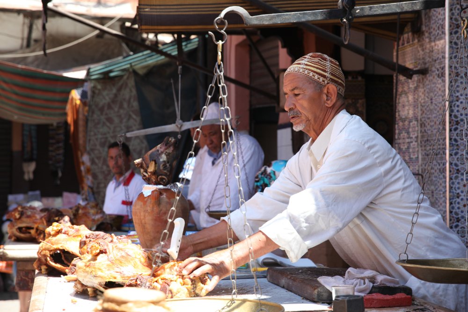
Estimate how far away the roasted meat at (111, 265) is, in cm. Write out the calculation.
Endpoints: (74, 264), (151, 263)
Physical size: about 35.3 cm
Size in pixels = sqrt((151 - 74)^2 + (264 - 263)^2) = 77 px
Focal length: about 570 px
Distance = focal length * physical size / size in pixels = 570 * 35.3 / 77 = 261.3 cm
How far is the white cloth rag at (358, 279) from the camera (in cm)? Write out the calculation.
Endpoints: (318, 277), (398, 285)
Physical size: about 34.8 cm
Size in pixels = sqrt((398 - 318)^2 + (285 - 277)^2) = 80 px
Distance = focal length * physical size / size in pixels = 570 * 34.8 / 80 = 247.9 cm
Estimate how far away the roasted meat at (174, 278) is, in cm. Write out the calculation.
Endpoints: (154, 269), (207, 293)
Physical size: about 23.9 cm
Size in pixels = sqrt((207 - 154)^2 + (293 - 269)^2) = 58 px
Distance = focal length * physical size / size in pixels = 570 * 23.9 / 58 = 234.9 cm
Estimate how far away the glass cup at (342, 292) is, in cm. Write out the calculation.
Endpoints: (331, 293), (354, 288)
Physical size: about 8.0 cm
Size in pixels = sqrt((354 - 331)^2 + (293 - 288)^2) = 24 px
Distance = focal length * physical size / size in pixels = 570 * 8.0 / 24 = 190.0 cm
